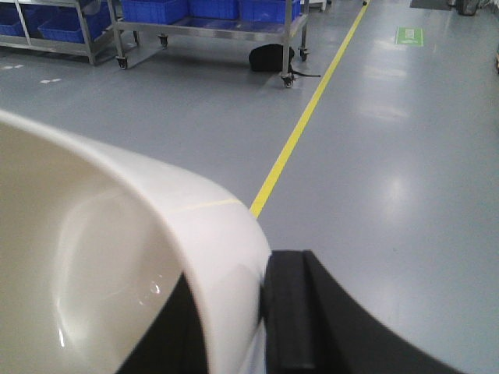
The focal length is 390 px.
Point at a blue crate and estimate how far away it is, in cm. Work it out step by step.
Position in the image: (165, 12)
Endpoints: (122, 12), (188, 12)
Span in the image = 188 − 122 = 66 px
Physical span ≈ 50.2 cm
Depth = focal length × physical span / span in the image = 390 × 50.2 / 66 = 296.6 cm
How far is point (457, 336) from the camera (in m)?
1.185
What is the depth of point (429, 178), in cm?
188.1
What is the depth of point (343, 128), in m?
2.320
